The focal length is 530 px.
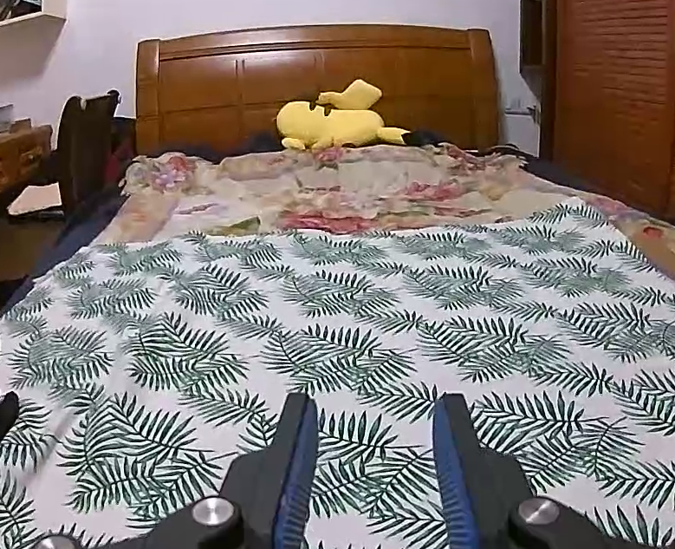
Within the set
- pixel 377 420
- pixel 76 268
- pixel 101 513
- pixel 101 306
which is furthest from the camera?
pixel 76 268

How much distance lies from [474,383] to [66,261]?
0.915m

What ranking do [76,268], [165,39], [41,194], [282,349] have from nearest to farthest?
1. [282,349]
2. [76,268]
3. [41,194]
4. [165,39]

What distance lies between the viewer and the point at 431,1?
2.015m

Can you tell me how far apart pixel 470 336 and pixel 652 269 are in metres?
0.414

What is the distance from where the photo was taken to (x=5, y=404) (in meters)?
0.507

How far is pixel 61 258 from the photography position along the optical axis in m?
1.115

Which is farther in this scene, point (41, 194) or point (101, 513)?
point (41, 194)

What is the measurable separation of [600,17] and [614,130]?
381 mm

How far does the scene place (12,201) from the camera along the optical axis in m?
1.713

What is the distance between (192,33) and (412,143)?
101.2 centimetres

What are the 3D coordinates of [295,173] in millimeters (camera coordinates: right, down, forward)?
(-140, -329, 1710)

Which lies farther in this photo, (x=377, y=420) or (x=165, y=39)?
(x=165, y=39)

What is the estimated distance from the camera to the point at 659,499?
37.3 centimetres

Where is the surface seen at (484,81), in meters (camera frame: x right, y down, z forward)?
(0.613, -0.814, 2.083)

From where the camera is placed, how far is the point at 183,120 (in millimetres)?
1963

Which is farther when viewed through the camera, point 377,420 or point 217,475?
point 377,420

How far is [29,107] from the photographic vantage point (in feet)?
6.455

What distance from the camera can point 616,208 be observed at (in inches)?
41.98

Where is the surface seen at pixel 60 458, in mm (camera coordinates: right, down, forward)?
(-293, 190, 480)

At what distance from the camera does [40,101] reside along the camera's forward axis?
1968 mm

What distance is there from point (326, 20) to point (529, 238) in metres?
1.425

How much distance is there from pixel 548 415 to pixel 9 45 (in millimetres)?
2424
